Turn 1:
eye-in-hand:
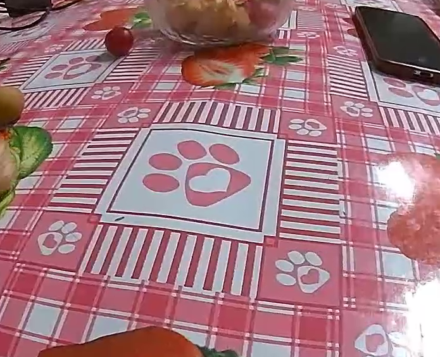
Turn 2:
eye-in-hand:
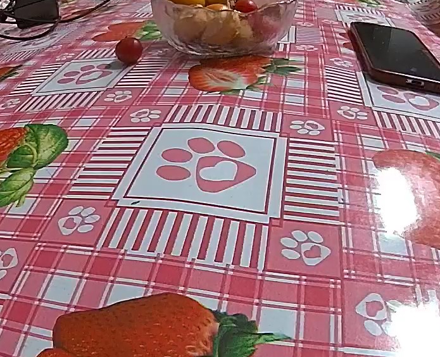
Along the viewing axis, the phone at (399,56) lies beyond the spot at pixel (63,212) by 5.6 inches.
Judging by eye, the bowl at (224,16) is 11.1 inches from the camera.
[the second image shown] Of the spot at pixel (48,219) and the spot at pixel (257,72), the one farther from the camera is the spot at pixel (257,72).
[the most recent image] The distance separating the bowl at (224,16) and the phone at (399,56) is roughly 6.1 inches.
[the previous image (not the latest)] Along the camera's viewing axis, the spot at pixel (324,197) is 6.4 inches out.
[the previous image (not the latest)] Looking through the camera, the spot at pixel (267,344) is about 4.5 inches away.
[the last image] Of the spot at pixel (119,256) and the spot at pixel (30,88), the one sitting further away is the spot at pixel (30,88).
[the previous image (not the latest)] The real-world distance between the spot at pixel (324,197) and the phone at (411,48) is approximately 8.0 inches.
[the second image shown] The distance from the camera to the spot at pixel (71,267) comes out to 5.6 inches.
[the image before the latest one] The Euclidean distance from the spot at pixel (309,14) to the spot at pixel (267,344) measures 13.4 inches.
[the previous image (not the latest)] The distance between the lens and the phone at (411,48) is 11.2 inches.
